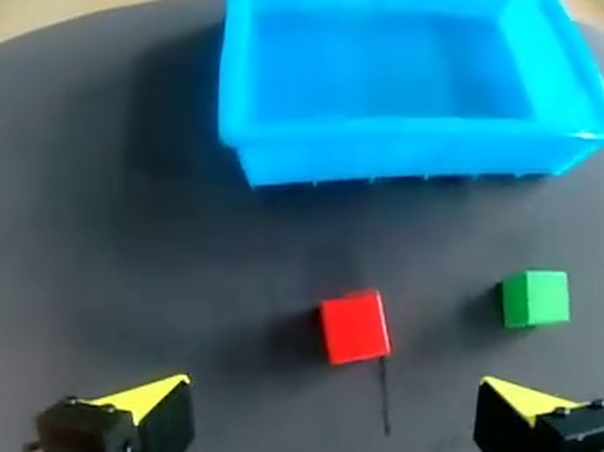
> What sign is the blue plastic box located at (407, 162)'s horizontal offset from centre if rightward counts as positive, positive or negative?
positive
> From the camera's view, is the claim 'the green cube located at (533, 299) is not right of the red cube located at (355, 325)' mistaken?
yes
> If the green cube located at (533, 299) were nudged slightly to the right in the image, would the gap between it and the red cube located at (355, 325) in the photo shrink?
no
